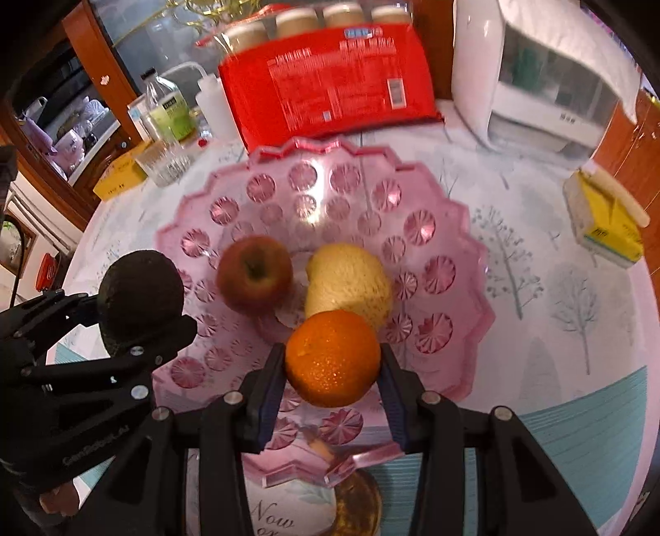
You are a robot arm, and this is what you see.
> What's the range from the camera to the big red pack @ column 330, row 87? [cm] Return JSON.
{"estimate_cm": 24.4}
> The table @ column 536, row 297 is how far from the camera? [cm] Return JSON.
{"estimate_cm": 18.8}
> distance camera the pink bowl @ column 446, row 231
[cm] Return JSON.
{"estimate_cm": 16.9}
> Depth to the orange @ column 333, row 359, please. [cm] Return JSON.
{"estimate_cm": 9.6}
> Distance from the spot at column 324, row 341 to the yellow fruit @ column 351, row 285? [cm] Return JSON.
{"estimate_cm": 5.6}
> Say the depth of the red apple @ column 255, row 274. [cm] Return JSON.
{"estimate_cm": 18.0}
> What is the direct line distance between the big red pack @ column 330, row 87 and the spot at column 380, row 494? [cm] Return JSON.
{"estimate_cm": 41.4}
